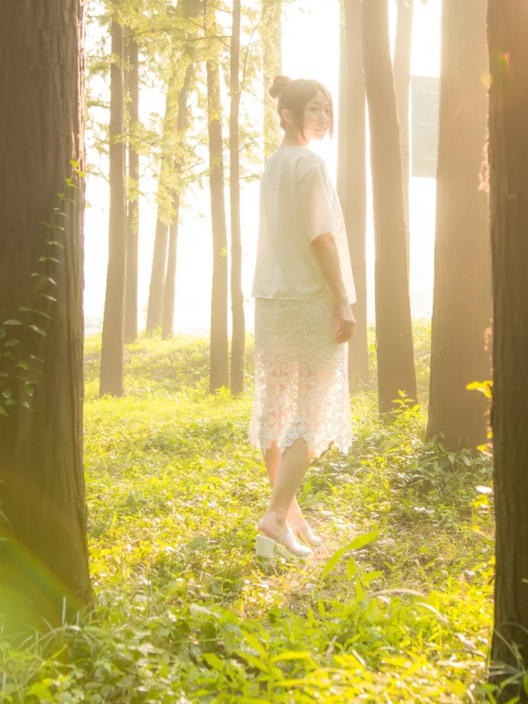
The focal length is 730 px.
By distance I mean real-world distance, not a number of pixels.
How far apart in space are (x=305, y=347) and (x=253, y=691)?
194 centimetres

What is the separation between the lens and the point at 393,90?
6.73m

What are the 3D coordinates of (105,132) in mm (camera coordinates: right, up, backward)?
(-2837, 3936, -12973)

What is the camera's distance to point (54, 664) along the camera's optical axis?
89.9 inches

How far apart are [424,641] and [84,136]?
88.0 inches

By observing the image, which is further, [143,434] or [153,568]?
[143,434]

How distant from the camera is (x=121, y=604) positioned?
2.80m

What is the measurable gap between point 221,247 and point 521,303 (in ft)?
28.4

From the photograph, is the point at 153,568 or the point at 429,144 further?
the point at 429,144

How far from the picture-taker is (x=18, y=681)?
7.35 ft

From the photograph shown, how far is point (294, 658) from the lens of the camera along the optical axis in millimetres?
2392

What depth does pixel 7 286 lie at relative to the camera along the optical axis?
2.61m

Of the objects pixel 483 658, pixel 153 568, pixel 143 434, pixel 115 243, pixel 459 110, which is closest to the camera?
pixel 483 658

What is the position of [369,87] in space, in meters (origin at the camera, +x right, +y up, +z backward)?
(1.00, 2.51, -6.75)

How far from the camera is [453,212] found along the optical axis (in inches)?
219

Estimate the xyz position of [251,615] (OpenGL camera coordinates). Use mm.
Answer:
(-47, -1048, -3013)

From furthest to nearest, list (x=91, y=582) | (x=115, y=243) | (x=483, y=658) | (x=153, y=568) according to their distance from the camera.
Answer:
(x=115, y=243) → (x=153, y=568) → (x=91, y=582) → (x=483, y=658)

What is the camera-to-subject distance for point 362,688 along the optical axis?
2.05 m

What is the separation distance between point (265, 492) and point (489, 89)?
3455 mm

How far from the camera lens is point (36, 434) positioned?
2.63m

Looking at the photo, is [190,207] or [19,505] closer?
[19,505]

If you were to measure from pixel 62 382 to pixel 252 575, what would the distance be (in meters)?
1.35

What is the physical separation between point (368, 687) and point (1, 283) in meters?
1.76
